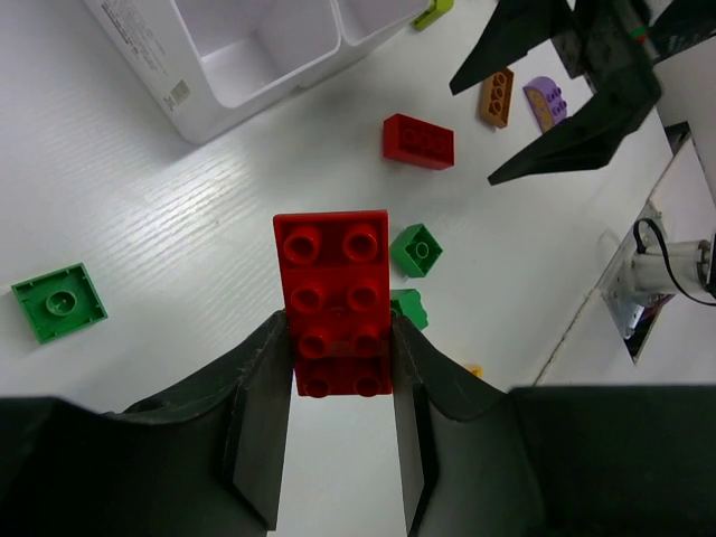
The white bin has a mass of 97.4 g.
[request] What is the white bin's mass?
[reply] 97.4 g
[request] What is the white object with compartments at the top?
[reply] A plastic bin or tray
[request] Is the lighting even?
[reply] No, there is a soft glare on the white table and the gripper fingers are very dark.
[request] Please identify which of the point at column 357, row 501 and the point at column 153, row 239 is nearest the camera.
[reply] The closer one is the point at column 153, row 239.
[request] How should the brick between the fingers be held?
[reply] Keep a steady grip on its opposite sides so it doesn't slip or twist.
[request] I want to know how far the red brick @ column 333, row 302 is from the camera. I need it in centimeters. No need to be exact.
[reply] Roughly 13 centimetres from the viewpoint.
